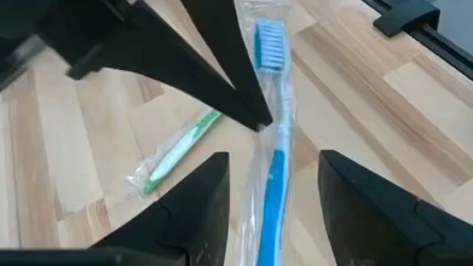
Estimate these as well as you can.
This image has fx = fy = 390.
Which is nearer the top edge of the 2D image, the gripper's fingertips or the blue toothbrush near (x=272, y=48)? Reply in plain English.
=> The blue toothbrush near (x=272, y=48) is nearer the top of the 2D image than the gripper's fingertips.
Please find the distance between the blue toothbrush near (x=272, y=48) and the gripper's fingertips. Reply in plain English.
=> Measured at the fingertips, my distance to the blue toothbrush near (x=272, y=48) is 3.2 inches.
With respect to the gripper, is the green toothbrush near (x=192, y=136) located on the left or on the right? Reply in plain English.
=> Horizontally, the green toothbrush near (x=192, y=136) is offset from the gripper to the left.
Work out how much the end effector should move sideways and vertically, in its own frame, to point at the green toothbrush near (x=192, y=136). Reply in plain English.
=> The in-plane displacement from the gripper axis to the green toothbrush near (x=192, y=136) amounts to 2.2 inches left and 4.0 inches down.
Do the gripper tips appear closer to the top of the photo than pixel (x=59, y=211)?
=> Yes.
